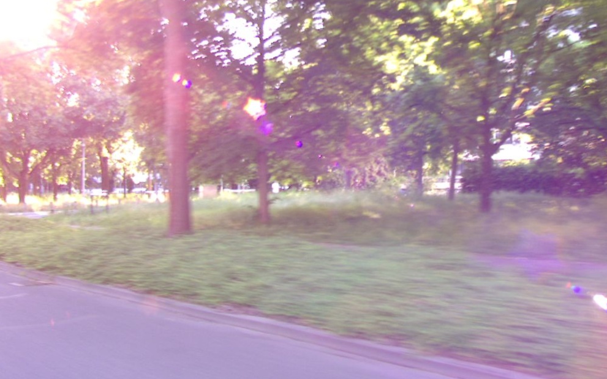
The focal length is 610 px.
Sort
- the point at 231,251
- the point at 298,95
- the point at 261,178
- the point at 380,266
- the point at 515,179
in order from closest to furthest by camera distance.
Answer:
the point at 380,266 < the point at 231,251 < the point at 298,95 < the point at 261,178 < the point at 515,179

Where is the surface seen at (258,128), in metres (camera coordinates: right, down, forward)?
(-1.29, -1.76, 18.44)

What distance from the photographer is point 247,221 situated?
19.8 metres

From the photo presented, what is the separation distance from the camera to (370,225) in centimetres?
1626

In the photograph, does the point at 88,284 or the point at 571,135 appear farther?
the point at 571,135

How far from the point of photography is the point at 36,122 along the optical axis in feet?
124

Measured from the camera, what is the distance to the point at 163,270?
9232 mm

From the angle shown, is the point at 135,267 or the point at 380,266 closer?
the point at 380,266

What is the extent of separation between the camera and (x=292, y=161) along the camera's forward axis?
74.2 feet

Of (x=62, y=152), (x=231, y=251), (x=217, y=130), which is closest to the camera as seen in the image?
(x=231, y=251)

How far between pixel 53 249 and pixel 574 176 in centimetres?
2946

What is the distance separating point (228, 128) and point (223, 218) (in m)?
2.77

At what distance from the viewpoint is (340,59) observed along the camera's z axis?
56.5ft

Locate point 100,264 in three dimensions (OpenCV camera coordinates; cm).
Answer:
(-329, 120, 1047)

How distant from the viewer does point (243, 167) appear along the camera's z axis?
1797 cm

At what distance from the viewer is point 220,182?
71.7 feet

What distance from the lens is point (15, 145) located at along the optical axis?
41519mm

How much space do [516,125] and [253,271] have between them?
54.5 feet

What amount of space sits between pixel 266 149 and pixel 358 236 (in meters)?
4.75

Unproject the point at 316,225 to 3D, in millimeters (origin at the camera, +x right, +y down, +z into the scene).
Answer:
(417, 1027, 17908)

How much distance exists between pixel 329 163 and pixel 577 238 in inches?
350

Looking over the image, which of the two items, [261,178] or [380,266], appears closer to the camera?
[380,266]

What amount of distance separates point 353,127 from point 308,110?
2.54 m
